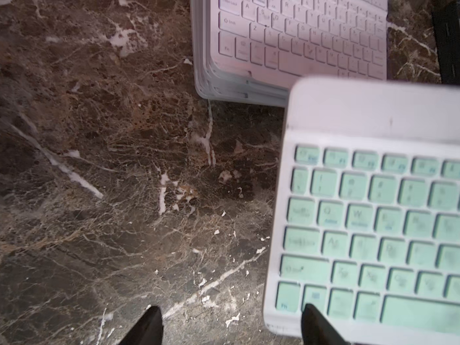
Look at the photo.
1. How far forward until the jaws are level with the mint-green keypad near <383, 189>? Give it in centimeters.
5.4 centimetres.
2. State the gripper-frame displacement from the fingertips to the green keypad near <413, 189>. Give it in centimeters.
You'd move 10.7 centimetres right, 3.1 centimetres up and 5.3 centimetres forward.
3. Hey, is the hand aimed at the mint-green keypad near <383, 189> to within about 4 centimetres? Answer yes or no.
No
